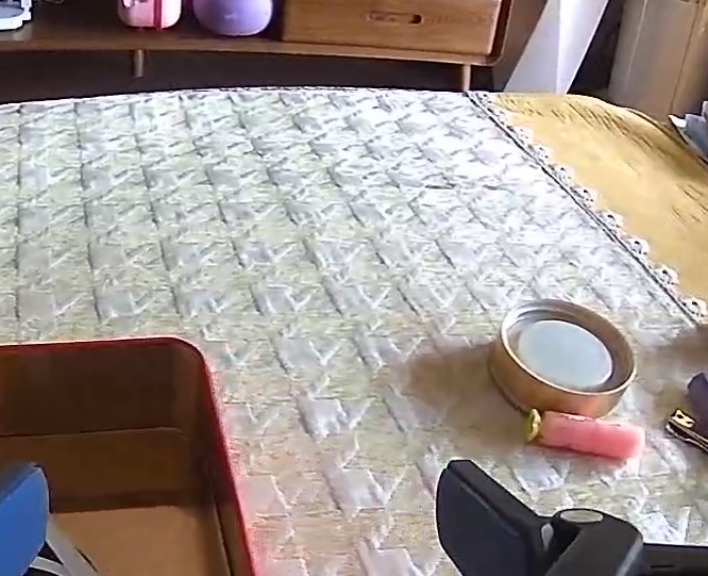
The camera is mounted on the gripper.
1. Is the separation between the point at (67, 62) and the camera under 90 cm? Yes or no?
No.
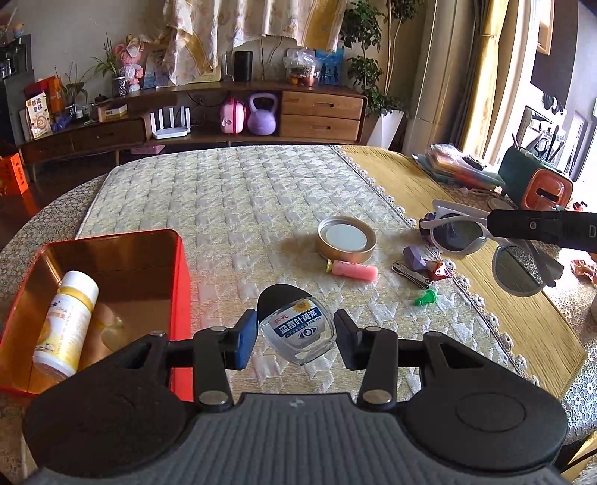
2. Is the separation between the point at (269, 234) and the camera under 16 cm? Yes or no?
No.
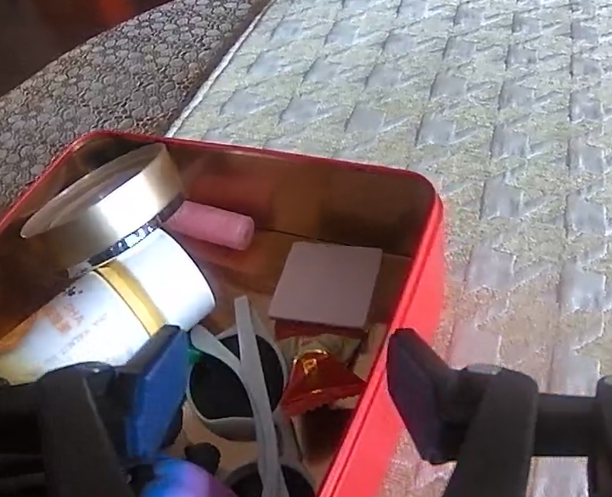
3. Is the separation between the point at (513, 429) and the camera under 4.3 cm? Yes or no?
No.
